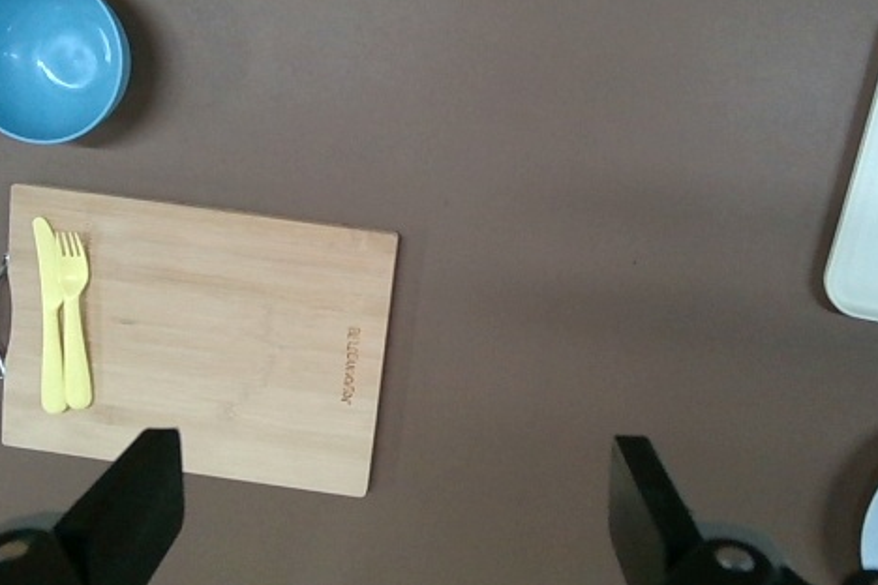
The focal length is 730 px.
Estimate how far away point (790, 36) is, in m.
0.589
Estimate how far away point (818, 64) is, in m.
0.591
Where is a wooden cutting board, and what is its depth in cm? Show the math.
Position in the image: (235, 323)
Edges: (12, 317), (380, 365)
Size in pixels = sqrt((380 - 12)^2 + (365 - 317)^2) = 371 px
Actual size: about 32.4 cm
Distance from the camera = focal length * actual size / size in pixels = 730 * 32.4 / 371 = 63.8 cm
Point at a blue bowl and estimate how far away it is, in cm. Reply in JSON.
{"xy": [44, 60], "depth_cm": 59.2}
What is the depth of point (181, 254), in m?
0.613
